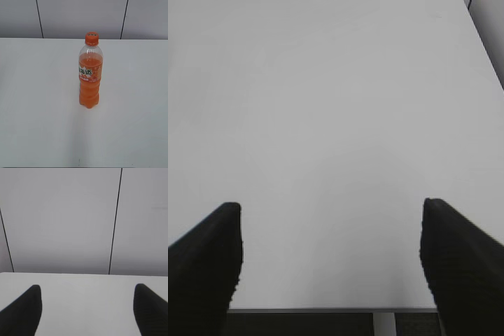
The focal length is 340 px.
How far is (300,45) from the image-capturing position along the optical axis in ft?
1.839

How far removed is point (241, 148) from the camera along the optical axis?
440 mm

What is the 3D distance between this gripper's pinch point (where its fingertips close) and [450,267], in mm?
41

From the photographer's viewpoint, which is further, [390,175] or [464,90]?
[464,90]

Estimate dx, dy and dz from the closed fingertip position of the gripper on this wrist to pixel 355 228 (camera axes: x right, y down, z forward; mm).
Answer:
(23, 46, 262)

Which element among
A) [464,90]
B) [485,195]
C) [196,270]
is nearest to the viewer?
[196,270]

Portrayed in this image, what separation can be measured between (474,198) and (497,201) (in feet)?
0.087

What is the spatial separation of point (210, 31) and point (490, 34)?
500 millimetres

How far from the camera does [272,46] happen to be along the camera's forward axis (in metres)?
0.557

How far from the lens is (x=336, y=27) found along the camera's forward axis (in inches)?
23.27

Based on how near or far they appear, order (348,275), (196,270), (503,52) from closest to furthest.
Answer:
(196,270) → (348,275) → (503,52)

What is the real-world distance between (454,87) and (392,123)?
0.413 ft

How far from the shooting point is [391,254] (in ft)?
1.213

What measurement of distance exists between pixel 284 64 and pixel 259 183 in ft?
0.712

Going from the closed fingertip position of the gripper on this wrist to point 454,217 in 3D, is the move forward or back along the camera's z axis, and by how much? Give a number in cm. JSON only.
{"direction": "back", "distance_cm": 2.0}

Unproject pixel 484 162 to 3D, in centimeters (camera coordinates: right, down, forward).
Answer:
(18.9, -0.7, 43.9)

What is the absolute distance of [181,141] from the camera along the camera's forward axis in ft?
1.451

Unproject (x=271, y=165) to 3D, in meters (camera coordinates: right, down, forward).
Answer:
(-0.080, -0.003, 0.427)

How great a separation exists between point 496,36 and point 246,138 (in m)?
0.479

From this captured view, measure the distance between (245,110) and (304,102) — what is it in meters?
0.083

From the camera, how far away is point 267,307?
1.106 ft

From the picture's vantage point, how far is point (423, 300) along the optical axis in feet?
1.134

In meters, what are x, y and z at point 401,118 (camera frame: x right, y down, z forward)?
(0.091, -0.070, 0.477)

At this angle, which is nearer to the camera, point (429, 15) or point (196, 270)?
point (196, 270)

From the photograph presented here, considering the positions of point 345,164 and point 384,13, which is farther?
point 384,13

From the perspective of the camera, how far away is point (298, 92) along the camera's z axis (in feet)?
1.637

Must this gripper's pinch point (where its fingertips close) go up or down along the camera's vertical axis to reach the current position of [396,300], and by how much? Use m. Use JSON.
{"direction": "down", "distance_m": 0.109}
